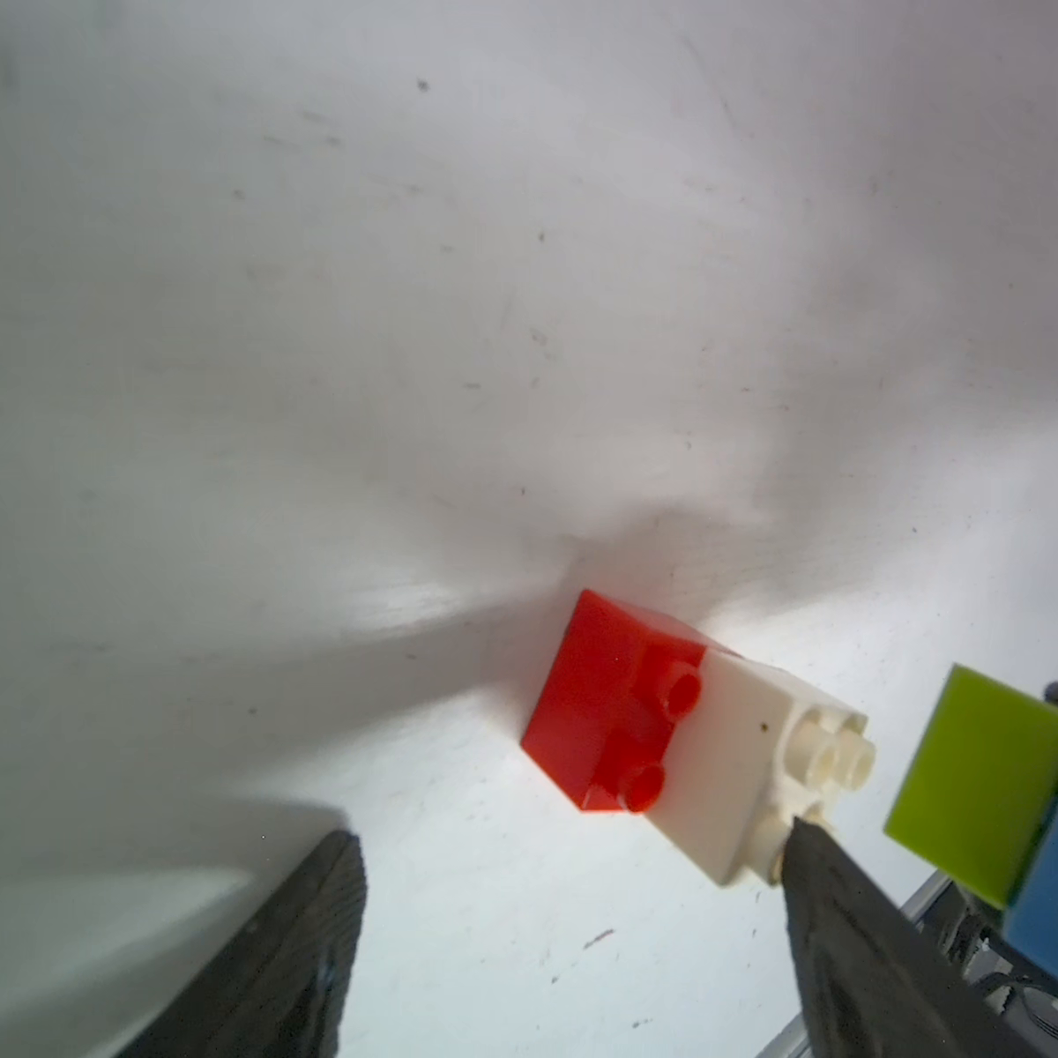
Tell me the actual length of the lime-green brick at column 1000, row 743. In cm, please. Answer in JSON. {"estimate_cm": 3.1}
